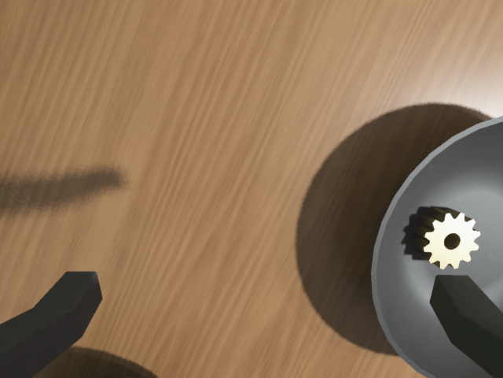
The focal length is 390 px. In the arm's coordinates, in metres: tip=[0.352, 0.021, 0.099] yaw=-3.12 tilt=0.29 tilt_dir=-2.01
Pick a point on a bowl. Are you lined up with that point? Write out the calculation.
Bowl: pixel (410, 274)
Going straight down, the gripper lands at: (237, 199)
Error right in the picture ≈ 0.113 m
Error up in the picture ≈ -0.052 m
Picture right, in the arm's axes = (cos(yaw), sin(yaw)) = (cos(-3.12), sin(-3.12)) = (-1.000, -0.022)
Picture up, in the arm's axes = (-sin(yaw), cos(yaw)) = (0.022, -1.000)
Move = error right · picture right + error up · picture up = 0.113 · (-1.000, -0.022) + (-0.052) · (0.022, -1.000) = (-0.114, 0.050) m
Goal = tip + move = (0.352, 0.021) + (-0.114, 0.050) = (0.238, 0.071) m
Distance to move = √((-0.114)² + 0.050²) = 0.124 m
Lined up (within 0.02 m)? 0.124 ≥ 0.02, so no
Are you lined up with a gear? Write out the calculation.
Gear: pixel (453, 242)
Going straight down, the gripper lands at: (237, 199)
Error right in the picture ≈ 0.135 m
Error up in the picture ≈ -0.029 m
Picture right, in the arm's axes = (cos(yaw), sin(yaw)) = (cos(-3.12), sin(-3.12)) = (-1.000, -0.022)
Picture up, in the arm's axes = (-sin(yaw), cos(yaw)) = (0.022, -1.000)
Move = error right · picture right + error up · picture up = 0.135 · (-1.000, -0.022) + (-0.029) · (0.022, -1.000) = (-0.136, 0.026) m
Goal = tip + move = (0.352, 0.021) + (-0.136, 0.026) = (0.216, 0.047) m
Distance to move = √((-0.136)² + 0.026²) = 0.138 m
Lined up (within 0.02 m)? 0.138 ≥ 0.02, so no
